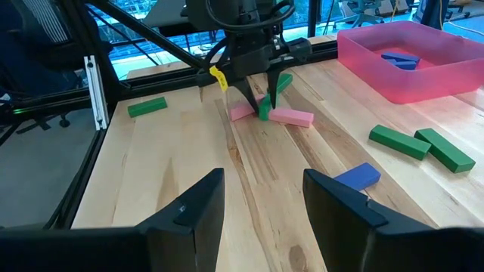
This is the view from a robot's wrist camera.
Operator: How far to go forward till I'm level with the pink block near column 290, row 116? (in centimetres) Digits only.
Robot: 30.5
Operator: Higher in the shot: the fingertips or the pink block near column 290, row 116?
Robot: the pink block near column 290, row 116
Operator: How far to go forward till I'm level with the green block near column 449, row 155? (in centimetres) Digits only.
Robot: 18.9
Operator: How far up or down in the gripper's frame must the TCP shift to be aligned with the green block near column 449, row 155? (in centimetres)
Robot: down by 7.7
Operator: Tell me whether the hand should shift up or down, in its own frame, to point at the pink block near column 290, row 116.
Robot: down
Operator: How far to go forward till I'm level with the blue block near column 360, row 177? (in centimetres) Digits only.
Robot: 16.7
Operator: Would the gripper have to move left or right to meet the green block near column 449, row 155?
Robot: right
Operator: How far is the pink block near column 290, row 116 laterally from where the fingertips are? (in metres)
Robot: right by 0.061
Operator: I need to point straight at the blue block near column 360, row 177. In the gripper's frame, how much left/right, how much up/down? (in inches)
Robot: right by 5.0, down by 3.8
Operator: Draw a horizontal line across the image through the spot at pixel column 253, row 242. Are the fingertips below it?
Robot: no
